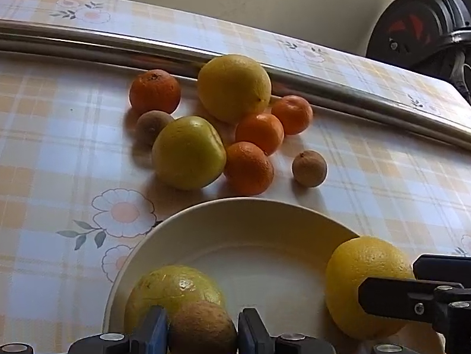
[request] Estimate the yellow-green fruit seen at (x=232, y=82)'s real width, not how big it looks in the image. Measure in millimetres. Leave out the unit.
[reply] 57
[request] Calculate the distance from the brown fruit seen at (x=308, y=168) to the long metal pole seen at (x=41, y=39). Measure in millimetres. Leave out the unit.
[reply] 243
[request] what is distance of the brown fruit seen at (x=308, y=168) to the camera
Measure in millimetres. Leave out the unit.
[reply] 323
[request] Depth reading at the yellow-green fruit seen at (x=232, y=82) in millimetres? Leave out the unit.
[reply] 328
